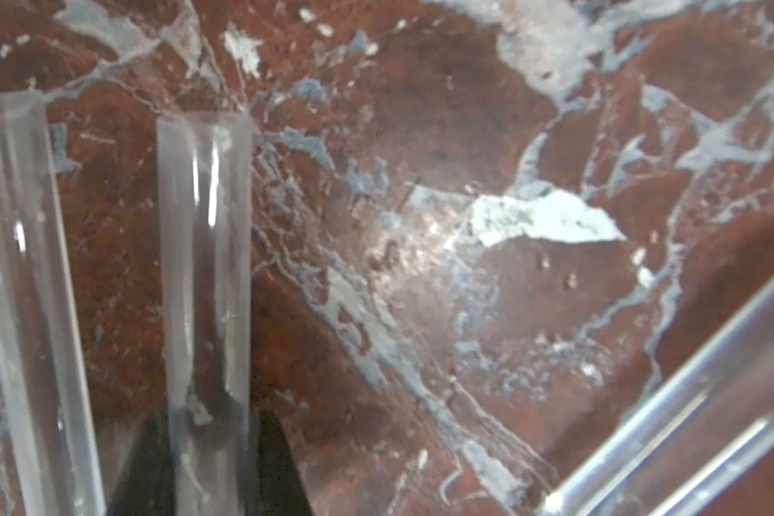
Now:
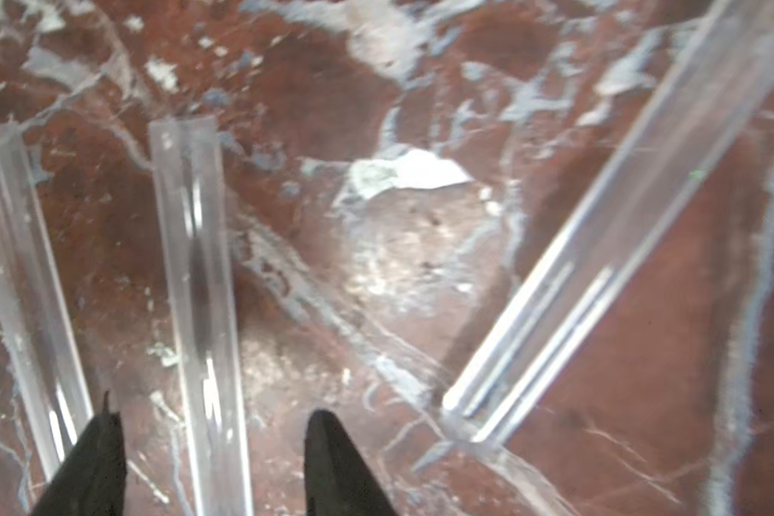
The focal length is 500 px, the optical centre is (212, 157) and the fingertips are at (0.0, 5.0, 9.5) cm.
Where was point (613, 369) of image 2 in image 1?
[755, 487]
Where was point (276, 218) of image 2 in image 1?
[365, 256]
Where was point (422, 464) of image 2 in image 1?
out of view
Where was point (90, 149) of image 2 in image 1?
[134, 137]
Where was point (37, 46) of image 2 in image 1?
out of view
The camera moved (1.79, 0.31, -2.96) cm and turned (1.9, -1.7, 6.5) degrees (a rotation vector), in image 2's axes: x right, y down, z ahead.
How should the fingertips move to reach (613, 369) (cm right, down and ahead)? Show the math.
Match in image 1: (755, 487)
Lens distortion: small
With the camera's turn undone = (755, 487) rotated by (-1.9, 1.7, -6.5) degrees = (838, 455)
Parallax in x = 838 - 613 = 225 px
Pixels from centre = 838 - 212 = 626 px
Depth = (focal length × move right - pixels from centre × move ahead) / parallax = (500 × 1.79 - 626 × (-2.96)) / 225 = (895 - (-1852.96)) / 225 = 2747.96 / 225 = 12.2 cm
Right of the camera ≈ 9.8 cm
Down from the camera ≈ 4.9 cm
From the fingertips = (right, down, depth) - fingertips = (9.8, 4.9, 12.2) - (0.0, 5.0, 9.5) = (9.8, -0.1, 2.7) cm
Between the fingers? no
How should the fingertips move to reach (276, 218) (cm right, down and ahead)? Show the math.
Match in image 1: (365, 256)
Lens distortion: small
With the camera's turn undone = (365, 256) rotated by (-1.9, 1.7, -6.5) degrees = (394, 255)
Parallax in x = 394 - 276 = 118 px
Pixels from centre = 394 - 212 = 182 px
Depth = (focal length × move right - pixels from centre × move ahead) / parallax = (500 × 1.79 - 182 × (-2.96)) / 118 = (895 - (-538.72)) / 118 = 1433.72 / 118 = 12.2 cm
Right of the camera = (x - centre x) × depth / focal length = (276 - 212) × 12.2 / 500 = 1.6 cm
Down from the camera = (y - centre y) × depth / focal length = (218 - 157) × 12.2 / 500 = 1.5 cm
From the fingertips = (right, down, depth) - fingertips = (1.6, 1.5, 12.2) - (0.0, 5.0, 9.5) = (1.6, -3.5, 2.7) cm
Between the fingers? no
